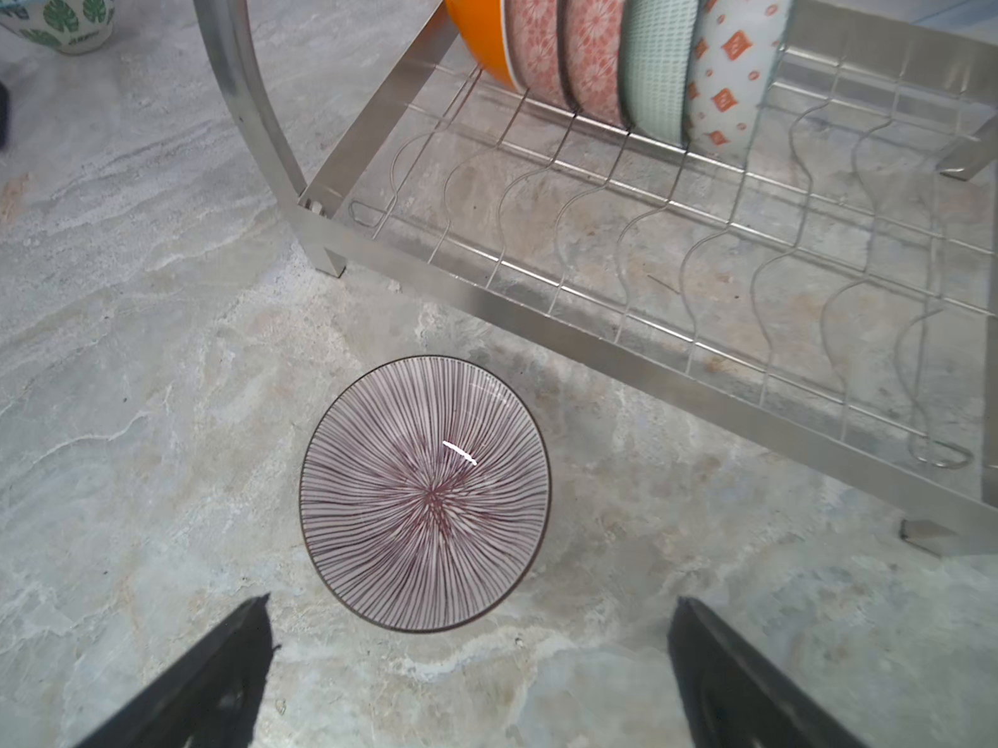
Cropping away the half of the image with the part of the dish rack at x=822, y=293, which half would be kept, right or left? Left
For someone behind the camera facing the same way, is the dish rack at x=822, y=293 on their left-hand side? No
